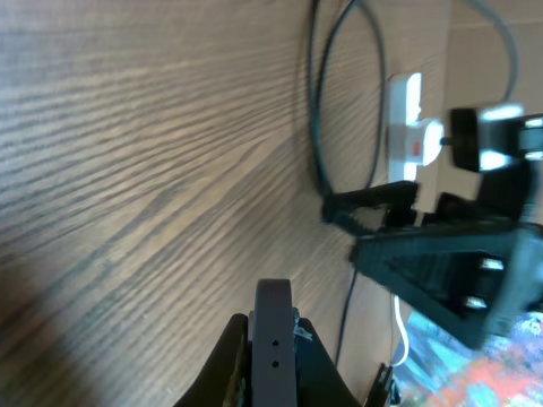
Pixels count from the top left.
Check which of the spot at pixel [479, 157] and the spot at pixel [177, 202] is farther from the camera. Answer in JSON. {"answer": "spot at pixel [479, 157]"}
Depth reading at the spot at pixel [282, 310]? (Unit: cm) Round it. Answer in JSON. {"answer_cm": 8}
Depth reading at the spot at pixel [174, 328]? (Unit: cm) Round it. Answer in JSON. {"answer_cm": 20}
